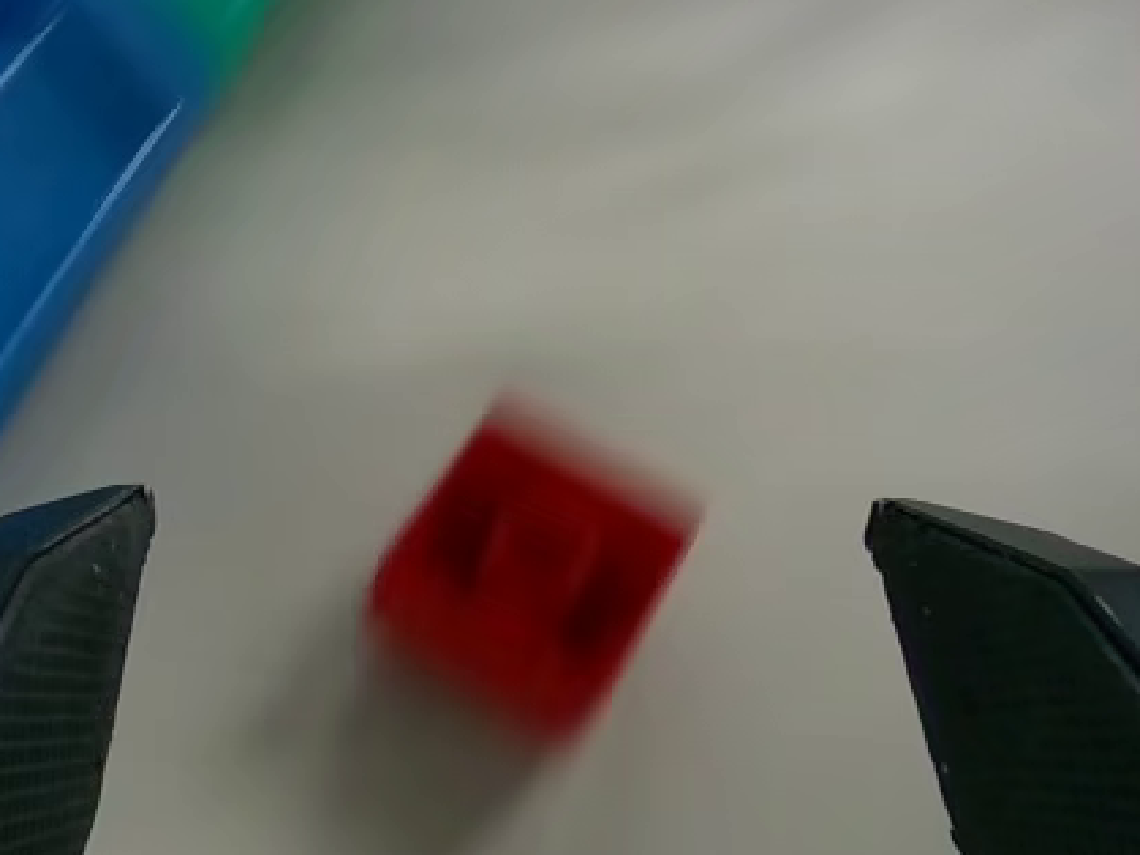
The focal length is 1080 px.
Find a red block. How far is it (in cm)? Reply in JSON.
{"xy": [526, 578], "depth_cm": 14.1}
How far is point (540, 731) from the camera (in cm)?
14.7
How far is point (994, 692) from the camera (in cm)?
8.2
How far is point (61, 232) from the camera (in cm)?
14.7
